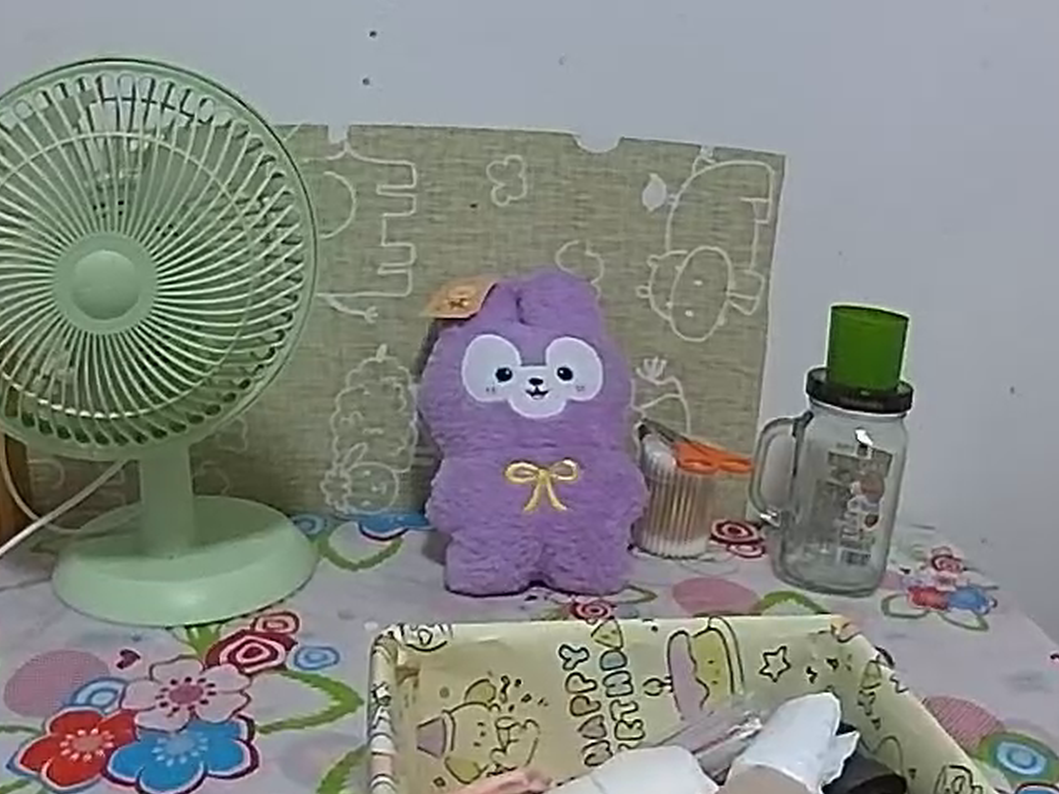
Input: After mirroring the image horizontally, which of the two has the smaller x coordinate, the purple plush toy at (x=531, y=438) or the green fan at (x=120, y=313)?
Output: the purple plush toy
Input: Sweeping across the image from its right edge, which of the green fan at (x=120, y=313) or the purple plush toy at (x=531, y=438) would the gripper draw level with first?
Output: the purple plush toy
